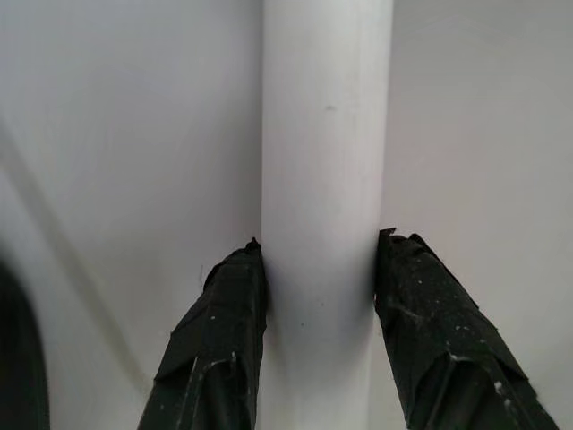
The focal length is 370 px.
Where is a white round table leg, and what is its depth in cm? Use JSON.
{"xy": [327, 135], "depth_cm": 7.6}
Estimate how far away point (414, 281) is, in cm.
7.3
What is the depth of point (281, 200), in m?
0.08
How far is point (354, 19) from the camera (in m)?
0.07
